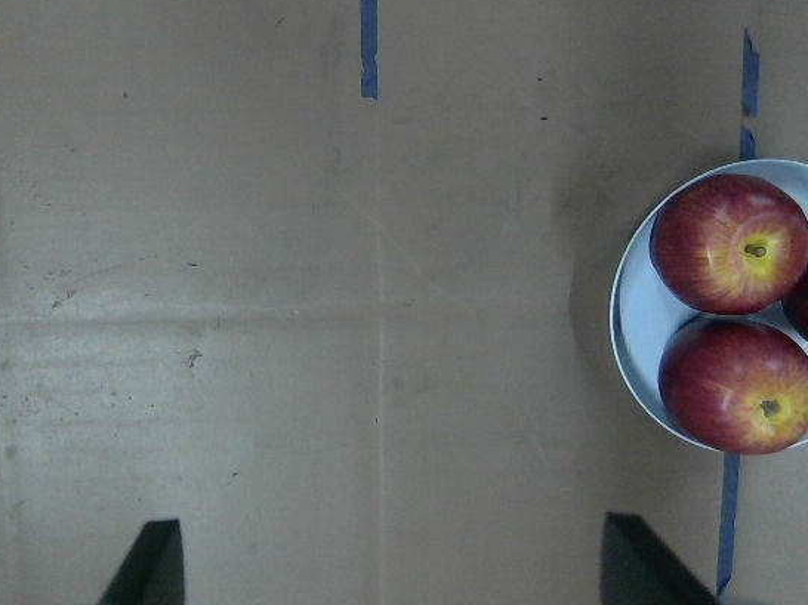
Q: With respect to the gripper, is the plate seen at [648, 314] located on the left or on the right?
A: Right.
Q: fingertips to the apple seen at [730, 234], forward component along the approach axis only?
A: 8.4 inches.
Q: What's the approach distance from the fingertips to the plate?
A: 10.8 inches.
